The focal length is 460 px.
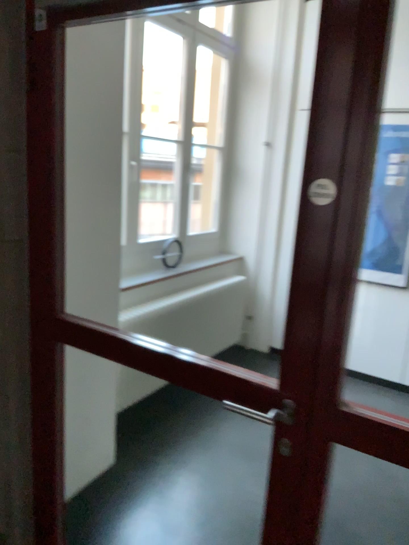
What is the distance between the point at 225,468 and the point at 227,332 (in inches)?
55.4

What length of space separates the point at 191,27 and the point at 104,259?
2.25m

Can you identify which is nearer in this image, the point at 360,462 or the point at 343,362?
the point at 343,362

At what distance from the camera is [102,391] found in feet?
7.83

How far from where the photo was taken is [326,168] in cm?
104

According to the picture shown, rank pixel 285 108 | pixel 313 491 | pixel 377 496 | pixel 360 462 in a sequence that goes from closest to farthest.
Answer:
pixel 313 491 < pixel 377 496 < pixel 360 462 < pixel 285 108

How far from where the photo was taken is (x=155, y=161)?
179 inches

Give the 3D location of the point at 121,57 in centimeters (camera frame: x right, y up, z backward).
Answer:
(-37, 94, -206)

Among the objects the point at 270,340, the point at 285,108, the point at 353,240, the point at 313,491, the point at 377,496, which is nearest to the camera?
the point at 353,240

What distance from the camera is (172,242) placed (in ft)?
11.9

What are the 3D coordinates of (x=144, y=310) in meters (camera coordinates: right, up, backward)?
(-0.38, -0.29, -2.97)

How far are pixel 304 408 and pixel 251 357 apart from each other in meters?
2.89

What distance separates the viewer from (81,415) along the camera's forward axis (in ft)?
7.43

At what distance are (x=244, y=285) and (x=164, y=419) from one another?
160 centimetres

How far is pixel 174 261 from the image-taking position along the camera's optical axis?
368 cm

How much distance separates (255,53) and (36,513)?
3.63 meters

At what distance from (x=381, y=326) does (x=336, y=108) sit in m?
3.02

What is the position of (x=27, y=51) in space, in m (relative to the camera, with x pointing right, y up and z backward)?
(-0.57, 0.69, -1.48)

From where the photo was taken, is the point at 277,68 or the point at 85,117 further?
the point at 277,68

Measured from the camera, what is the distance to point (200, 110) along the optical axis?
164 inches

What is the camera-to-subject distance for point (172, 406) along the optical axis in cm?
313

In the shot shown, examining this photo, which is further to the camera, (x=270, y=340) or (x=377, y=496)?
(x=270, y=340)

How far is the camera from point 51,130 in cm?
150
